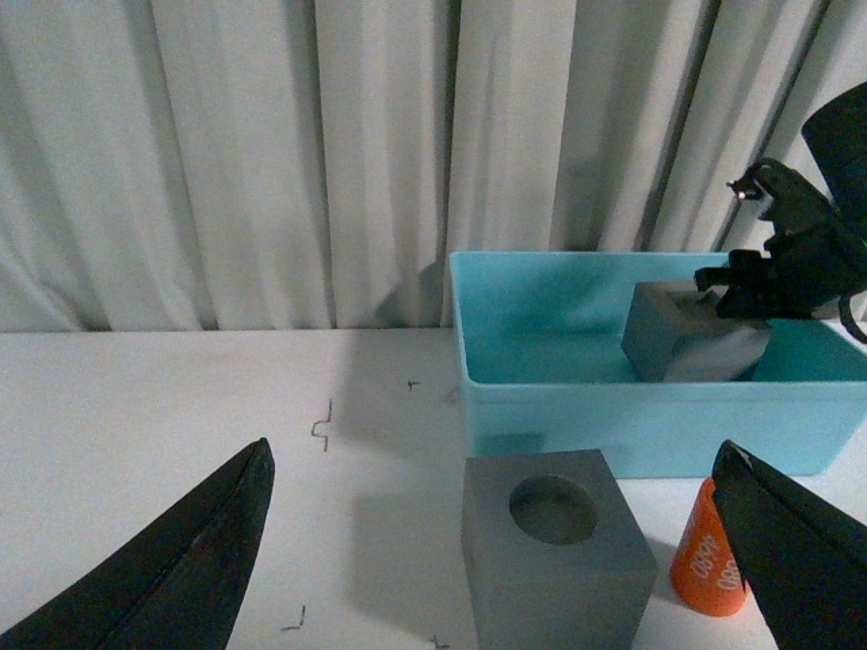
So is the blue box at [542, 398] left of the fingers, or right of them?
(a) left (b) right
b
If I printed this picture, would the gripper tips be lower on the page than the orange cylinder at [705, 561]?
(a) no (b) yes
a
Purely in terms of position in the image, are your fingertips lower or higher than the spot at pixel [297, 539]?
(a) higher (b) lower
a
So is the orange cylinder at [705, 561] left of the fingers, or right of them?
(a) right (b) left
a
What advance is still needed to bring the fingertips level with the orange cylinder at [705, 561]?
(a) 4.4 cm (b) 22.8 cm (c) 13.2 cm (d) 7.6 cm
c
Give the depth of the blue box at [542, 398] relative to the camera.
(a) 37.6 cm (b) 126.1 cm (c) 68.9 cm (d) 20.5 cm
a
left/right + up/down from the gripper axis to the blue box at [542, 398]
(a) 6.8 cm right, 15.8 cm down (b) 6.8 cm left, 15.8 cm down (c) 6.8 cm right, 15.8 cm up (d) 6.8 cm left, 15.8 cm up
a
